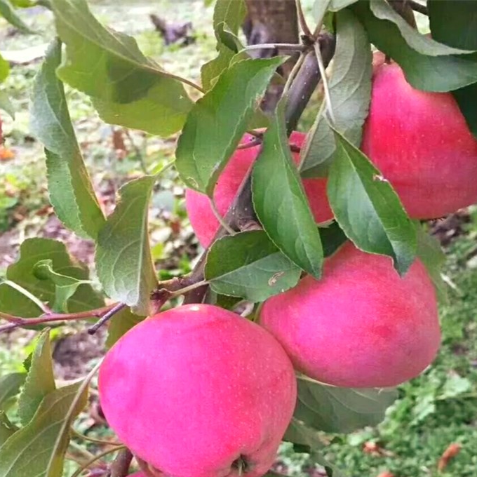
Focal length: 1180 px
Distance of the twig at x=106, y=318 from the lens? approx. 38 centimeters
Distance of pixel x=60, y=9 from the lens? approx. 31 centimeters
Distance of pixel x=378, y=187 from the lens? approx. 34 centimeters
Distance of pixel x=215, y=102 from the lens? approx. 35 centimeters
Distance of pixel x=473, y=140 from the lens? approx. 37 centimeters
